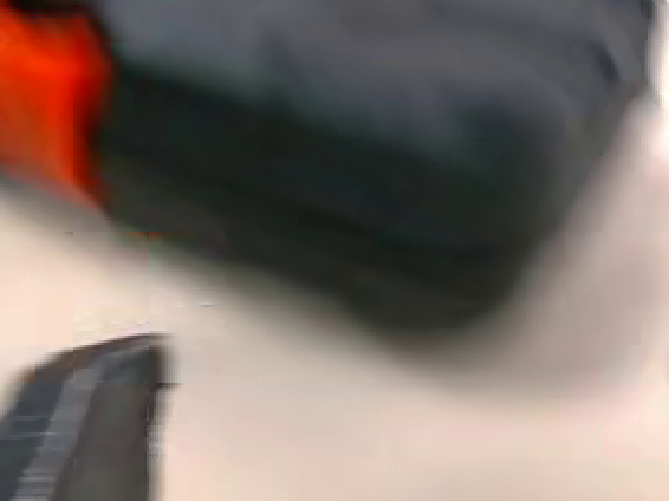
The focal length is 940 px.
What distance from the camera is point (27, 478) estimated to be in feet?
0.220

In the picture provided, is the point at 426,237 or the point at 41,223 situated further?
the point at 41,223

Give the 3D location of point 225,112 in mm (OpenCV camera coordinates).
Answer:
(-23, -29, 204)

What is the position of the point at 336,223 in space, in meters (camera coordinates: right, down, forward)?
(0.001, -0.006, 0.204)

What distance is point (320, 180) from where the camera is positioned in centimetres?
20.2

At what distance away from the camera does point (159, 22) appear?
0.211 meters

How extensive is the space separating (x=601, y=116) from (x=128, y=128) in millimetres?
112

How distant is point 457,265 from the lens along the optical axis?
202 millimetres

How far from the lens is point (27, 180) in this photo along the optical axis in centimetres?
25.3

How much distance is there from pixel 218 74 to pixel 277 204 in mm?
30

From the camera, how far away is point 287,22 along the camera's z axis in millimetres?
218

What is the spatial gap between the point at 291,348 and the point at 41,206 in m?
0.082

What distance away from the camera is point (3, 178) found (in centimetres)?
25.6

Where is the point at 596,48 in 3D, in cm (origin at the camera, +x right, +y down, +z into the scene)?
(6.6, -5.1, 23.9)

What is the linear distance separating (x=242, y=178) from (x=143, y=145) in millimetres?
24

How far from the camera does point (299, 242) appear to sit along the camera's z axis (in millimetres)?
211

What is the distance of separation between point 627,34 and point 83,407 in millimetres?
215

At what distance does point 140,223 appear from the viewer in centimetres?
22.8
